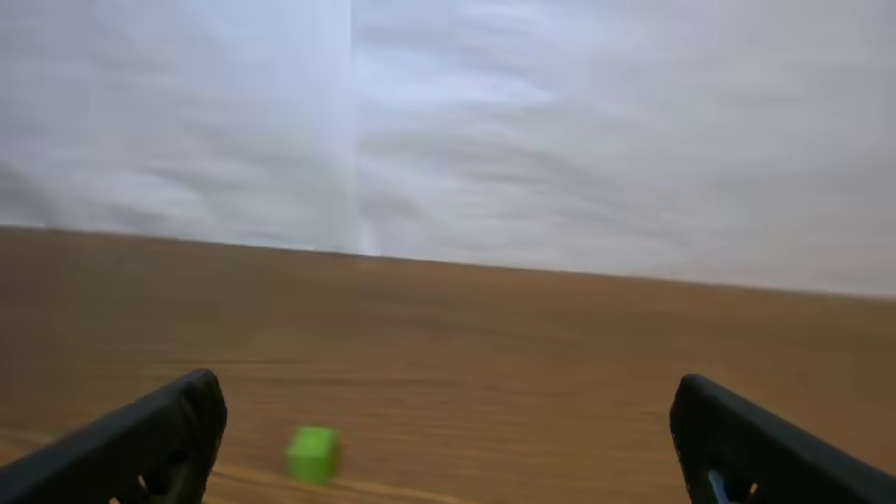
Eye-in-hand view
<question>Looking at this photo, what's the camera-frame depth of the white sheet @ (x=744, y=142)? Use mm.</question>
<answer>545</answer>
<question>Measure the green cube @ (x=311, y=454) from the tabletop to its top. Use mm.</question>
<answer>24</answer>
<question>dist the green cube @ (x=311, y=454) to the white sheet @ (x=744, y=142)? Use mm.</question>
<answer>574</answer>
